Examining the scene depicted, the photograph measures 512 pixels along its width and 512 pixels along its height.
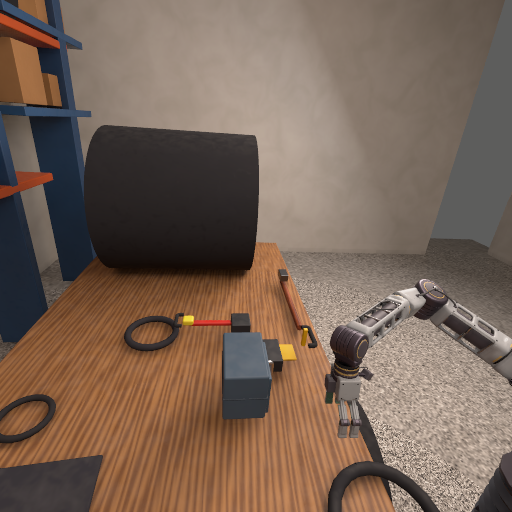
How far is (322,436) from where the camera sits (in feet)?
3.450

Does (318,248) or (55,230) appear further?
(318,248)

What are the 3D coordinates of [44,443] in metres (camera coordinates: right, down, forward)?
(-0.667, 0.591, 0.965)

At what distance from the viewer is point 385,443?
190.3 cm

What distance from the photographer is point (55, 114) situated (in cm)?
252.7

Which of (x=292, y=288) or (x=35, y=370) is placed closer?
(x=35, y=370)

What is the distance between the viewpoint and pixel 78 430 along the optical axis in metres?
1.012

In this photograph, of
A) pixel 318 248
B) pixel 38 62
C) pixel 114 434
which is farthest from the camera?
pixel 318 248

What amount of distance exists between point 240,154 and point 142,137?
21.69 inches

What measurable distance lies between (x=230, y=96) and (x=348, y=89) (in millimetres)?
1484

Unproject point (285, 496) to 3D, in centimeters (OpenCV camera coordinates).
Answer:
(8.4, 68.7, 87.4)

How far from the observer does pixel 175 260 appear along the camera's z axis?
72.14 inches

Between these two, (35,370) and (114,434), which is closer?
(114,434)

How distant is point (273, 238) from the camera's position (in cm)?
455.7

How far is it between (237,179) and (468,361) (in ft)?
8.384

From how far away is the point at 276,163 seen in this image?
162.17 inches

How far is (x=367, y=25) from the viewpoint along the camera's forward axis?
3587mm

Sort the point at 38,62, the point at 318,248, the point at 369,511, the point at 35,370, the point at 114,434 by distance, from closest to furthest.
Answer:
the point at 369,511
the point at 114,434
the point at 35,370
the point at 38,62
the point at 318,248

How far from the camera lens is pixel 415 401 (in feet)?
7.275

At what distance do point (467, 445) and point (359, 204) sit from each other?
3216 mm

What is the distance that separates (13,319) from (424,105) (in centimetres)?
506.4

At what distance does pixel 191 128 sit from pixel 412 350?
11.394ft

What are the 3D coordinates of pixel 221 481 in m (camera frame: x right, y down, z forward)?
(-0.101, 0.662, 0.899)
